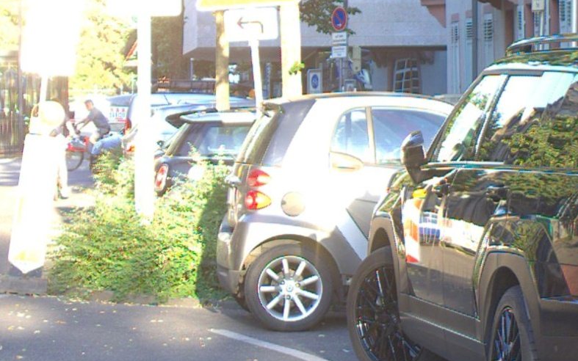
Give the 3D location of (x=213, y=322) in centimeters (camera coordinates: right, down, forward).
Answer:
(-52, 96, 1711)

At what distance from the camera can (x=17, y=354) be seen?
47.9ft

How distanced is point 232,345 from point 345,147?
67.1 inches

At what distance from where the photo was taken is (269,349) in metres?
15.1

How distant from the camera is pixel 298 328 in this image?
1622 centimetres

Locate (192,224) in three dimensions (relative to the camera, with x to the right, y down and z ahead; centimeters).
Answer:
(-77, 35, 2000)

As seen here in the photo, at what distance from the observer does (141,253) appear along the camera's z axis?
19726 mm

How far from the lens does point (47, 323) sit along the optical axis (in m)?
16.9

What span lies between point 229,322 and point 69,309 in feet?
5.79

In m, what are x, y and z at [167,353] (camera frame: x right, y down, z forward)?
(-0.71, 1.01, 14.74)

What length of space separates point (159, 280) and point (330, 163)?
327cm

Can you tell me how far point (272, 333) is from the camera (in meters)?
16.3

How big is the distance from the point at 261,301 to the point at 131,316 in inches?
35.7

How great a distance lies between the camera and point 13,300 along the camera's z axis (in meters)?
19.3

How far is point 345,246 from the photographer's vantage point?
53.3 ft

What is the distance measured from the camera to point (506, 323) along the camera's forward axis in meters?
10.5

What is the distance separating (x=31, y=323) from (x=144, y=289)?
232 cm

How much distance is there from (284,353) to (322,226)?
165 cm
